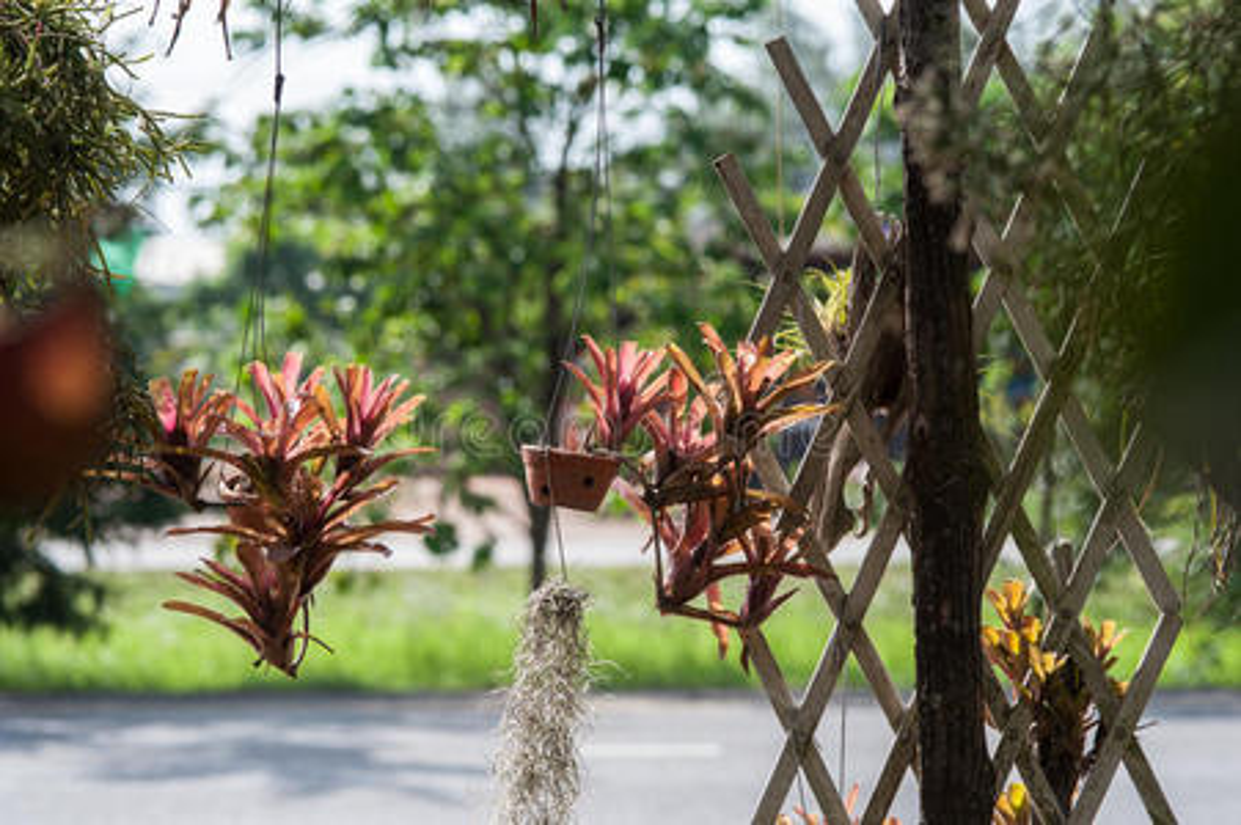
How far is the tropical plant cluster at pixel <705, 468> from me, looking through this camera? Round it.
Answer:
Roughly 306 centimetres.
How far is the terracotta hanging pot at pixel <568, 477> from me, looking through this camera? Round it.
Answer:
Roughly 319 centimetres.
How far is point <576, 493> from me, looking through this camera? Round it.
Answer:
Roughly 319 centimetres.
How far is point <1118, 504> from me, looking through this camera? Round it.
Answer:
Roughly 330 centimetres.
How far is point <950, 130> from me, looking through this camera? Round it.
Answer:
Roughly 231 centimetres.
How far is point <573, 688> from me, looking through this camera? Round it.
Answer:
Roughly 315 centimetres.
